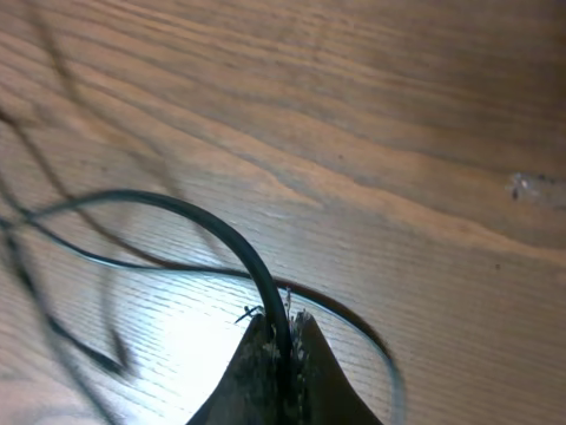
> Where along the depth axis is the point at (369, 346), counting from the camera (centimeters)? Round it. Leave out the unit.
23
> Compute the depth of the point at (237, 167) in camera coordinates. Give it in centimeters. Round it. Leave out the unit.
24
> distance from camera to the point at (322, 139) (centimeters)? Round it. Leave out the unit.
23
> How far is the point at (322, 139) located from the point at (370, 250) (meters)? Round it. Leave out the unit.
0.07
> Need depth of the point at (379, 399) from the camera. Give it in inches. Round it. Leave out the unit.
9
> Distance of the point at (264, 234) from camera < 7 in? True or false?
False.
